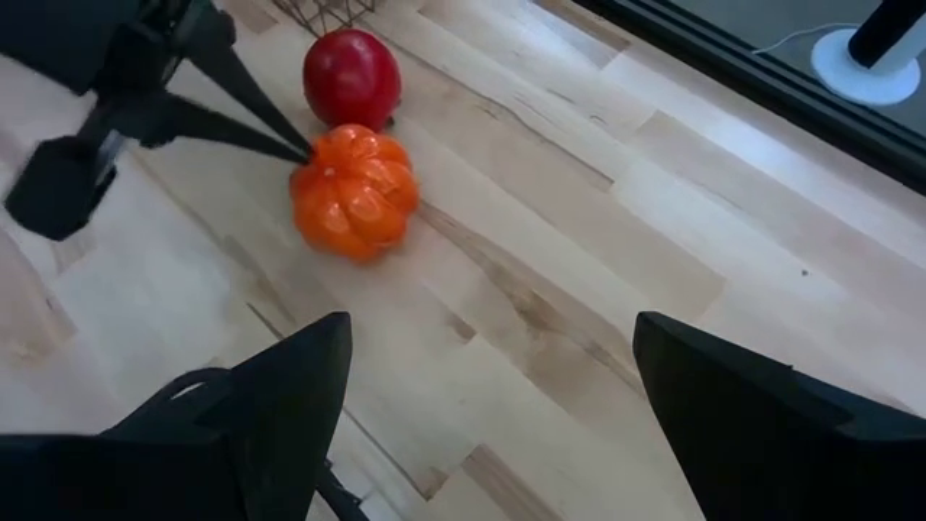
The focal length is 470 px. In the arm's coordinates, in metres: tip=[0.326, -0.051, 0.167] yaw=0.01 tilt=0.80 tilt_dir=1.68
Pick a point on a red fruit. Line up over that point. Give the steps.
Red fruit: pixel (352, 77)
Spot straight below the gripper: (508, 421)
Error right in the picture ≈ -0.095 m
Error up in the picture ≈ 0.212 m
Picture right, in the arm's axes = (cos(yaw), sin(yaw)) = (cos(0.01), sin(0.01)) = (1.000, 0.010)
Picture up, in the arm's axes = (-sin(yaw), cos(yaw)) = (-0.010, 1.000)
Move = error right × picture right + error up × picture up = -0.095 × (1.000, 0.010) + 0.212 × (-0.010, 1.000) = (-0.097, 0.211) m
Target = tip + move = (0.326, -0.051) + (-0.097, 0.211) = (0.229, 0.160) m
Length of the move = √((-0.097)² + 0.211²) = 0.232 m
Lined up before moving (within 0.02 m)? 0.232 ≥ 0.02, so no
